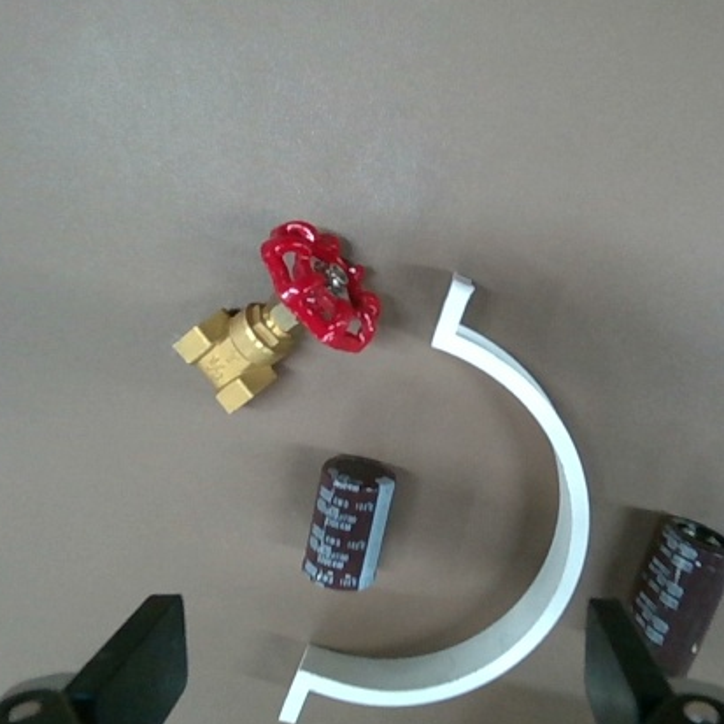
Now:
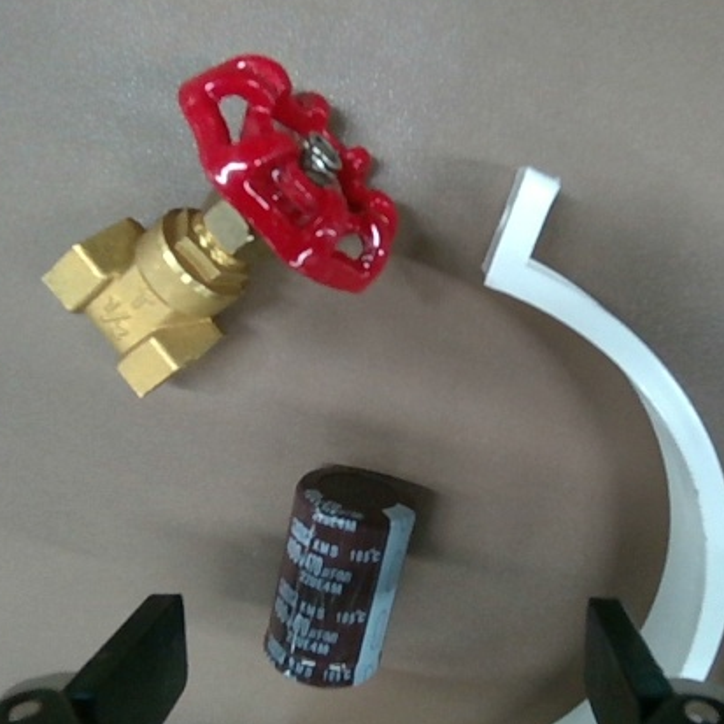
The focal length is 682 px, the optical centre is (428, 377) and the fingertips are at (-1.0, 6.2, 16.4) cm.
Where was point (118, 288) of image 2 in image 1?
[218, 350]
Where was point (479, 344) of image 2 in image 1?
[433, 378]
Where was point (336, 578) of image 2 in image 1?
[347, 520]
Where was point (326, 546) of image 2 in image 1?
[341, 501]
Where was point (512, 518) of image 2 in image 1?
[459, 484]
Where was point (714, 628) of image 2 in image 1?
[578, 560]
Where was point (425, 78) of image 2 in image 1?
[397, 217]
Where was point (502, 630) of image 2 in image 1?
[454, 557]
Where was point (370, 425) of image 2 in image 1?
[367, 429]
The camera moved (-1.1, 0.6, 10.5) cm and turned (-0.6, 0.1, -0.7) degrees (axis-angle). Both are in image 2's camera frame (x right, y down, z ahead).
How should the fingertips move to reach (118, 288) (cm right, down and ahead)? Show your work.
In image 1: (218, 350)
Lens distortion: small
Corrected for the turn = (218, 350) rotated by (0.6, -0.1, 0.7) degrees = (217, 340)
Parallax in x = 217 − 118 = 99 px
Pixels from centre = 217 − 428 = -211 px
Depth = (focal length × move right − pixels from centre × move ahead) / parallax = (682 × (-1.1) − (-211) × 10.5) / 99 = (-750.2 − (-2215.5)) / 99 = 1465.3 / 99 = 14.8 cm
Right of the camera = (x − centre x) × depth / focal length = (118 − 428) × 14.8 / 682 = -6.7 cm
Down from the camera = (y − centre y) × depth / focal length = (288 − 377) × 14.8 / 682 = -1.9 cm
Offset = (right, down, depth) − fingertips = (-6.7, -1.9, 14.8) − (-1.0, 6.2, 16.4) = (-5.7, -8.1, -1.6) cm
Would closing now pinch that exact spot? no
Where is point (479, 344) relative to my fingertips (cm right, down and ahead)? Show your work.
In image 1: (433, 378)
Lens distortion: small
Corrected for the turn = (433, 378) rotated by (0.6, -0.1, 0.7) degrees = (432, 371)
Parallax in x = 432 − 479 = -47 px
Pixels from centre = 432 − 428 = 4 px
Depth = (focal length × move right − pixels from centre × move ahead) / parallax = (682 × (-1.1) − 4 × 10.5) / (-47) = (-750.2 − 42) / (-47) = -792.2 / (-47) = 16.9 cm
Right of the camera = (x − centre x) × depth / focal length = (479 − 428) × 16.9 / 682 = 1.3 cm
Down from the camera = (y − centre y) × depth / focal length = (344 − 377) × 16.9 / 682 = -0.8 cm
Offset = (right, down, depth) − fingertips = (1.3, -0.8, 16.9) − (-1.0, 6.2, 16.4) = (2.3, -7.0, 0.5) cm
Would closing now pinch that exact spot? no
